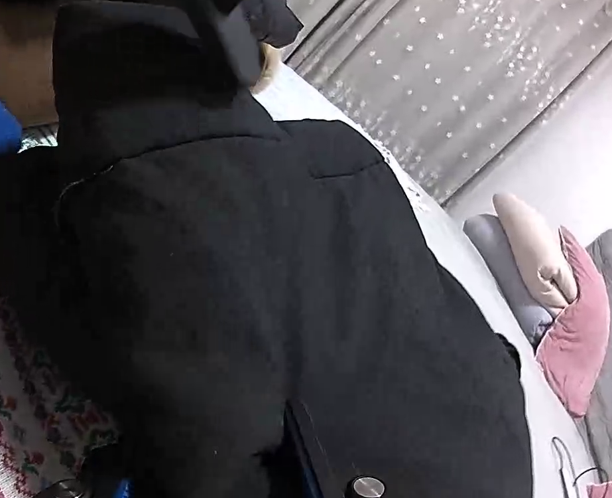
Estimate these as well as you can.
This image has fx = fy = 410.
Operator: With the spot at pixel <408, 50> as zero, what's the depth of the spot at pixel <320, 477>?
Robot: -188.1cm
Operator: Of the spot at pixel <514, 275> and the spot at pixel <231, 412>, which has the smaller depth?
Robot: the spot at pixel <231, 412>
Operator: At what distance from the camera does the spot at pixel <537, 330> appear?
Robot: 124.3cm
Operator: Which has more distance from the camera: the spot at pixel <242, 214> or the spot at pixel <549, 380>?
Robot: the spot at pixel <549, 380>
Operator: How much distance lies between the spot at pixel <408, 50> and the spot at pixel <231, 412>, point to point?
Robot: 224.0cm
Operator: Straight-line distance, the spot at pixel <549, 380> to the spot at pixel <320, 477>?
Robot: 144.4cm
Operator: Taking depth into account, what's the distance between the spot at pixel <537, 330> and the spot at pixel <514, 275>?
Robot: 21.2cm
